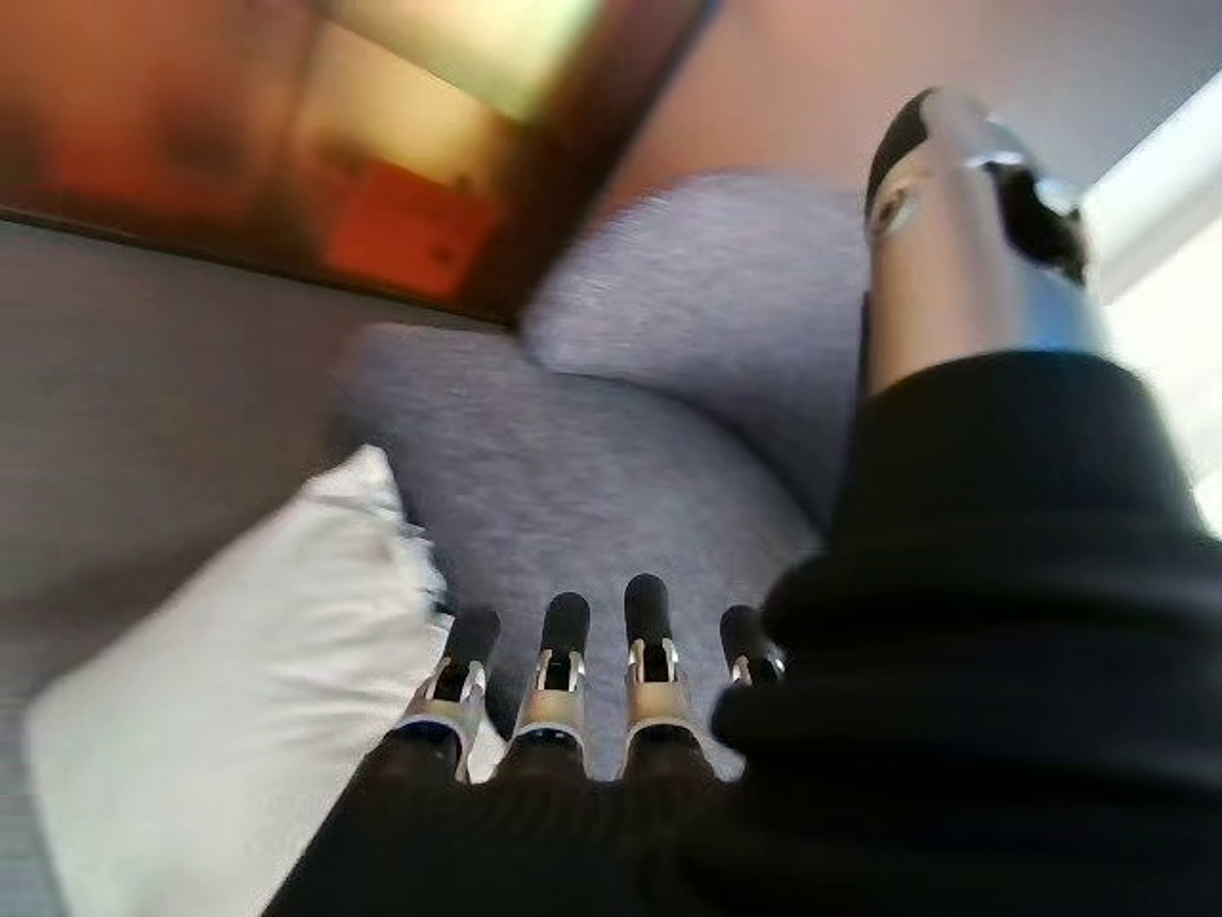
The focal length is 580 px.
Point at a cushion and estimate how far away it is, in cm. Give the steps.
Pixel: (193, 755)
Endpoints: (57, 876), (437, 577)
Size in pixels = sqrt((437 - 57)^2 + (876 - 577)^2) = 484 px
True size: about 34.8 cm
Distance from the camera = focal length * true size / size in pixels = 580 * 34.8 / 484 = 41.7 cm
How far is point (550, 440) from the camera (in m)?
0.561
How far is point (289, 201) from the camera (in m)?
0.998
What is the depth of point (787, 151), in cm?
101.6
